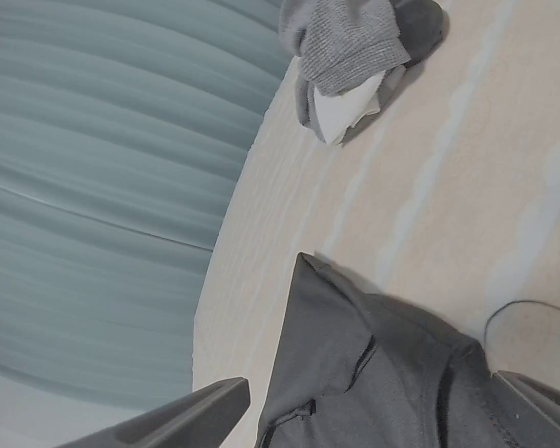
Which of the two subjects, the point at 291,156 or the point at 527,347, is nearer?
the point at 527,347

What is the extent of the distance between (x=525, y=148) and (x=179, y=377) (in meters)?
2.368

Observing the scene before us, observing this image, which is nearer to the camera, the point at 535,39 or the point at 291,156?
the point at 535,39

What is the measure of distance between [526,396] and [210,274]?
43.99 inches

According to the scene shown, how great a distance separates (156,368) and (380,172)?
222.2cm

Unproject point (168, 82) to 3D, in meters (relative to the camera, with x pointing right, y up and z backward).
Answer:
(-0.566, 0.667, -1.222)

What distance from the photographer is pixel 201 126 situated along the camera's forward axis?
132.4 cm

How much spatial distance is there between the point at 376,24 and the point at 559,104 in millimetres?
143

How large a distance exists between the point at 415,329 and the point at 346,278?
75mm

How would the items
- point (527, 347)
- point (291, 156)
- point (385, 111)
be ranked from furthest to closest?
point (291, 156) → point (385, 111) → point (527, 347)

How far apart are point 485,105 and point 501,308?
0.111 meters

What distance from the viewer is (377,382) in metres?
0.125

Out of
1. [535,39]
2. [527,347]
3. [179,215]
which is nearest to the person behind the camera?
[527,347]

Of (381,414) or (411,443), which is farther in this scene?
(381,414)

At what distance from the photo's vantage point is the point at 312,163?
33.2 cm

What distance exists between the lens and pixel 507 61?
0.101 m

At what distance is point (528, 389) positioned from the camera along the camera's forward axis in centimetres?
4.5

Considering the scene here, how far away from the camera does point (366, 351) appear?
0.141 meters

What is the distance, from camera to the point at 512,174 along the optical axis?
0.289 ft

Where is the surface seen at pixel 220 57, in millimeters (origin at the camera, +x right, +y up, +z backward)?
(-329, 796, -1219)

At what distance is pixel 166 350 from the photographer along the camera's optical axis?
1.775 meters

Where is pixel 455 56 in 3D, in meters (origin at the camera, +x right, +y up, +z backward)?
(0.115, 0.126, -0.145)

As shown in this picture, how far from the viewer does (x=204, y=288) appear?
1220 millimetres
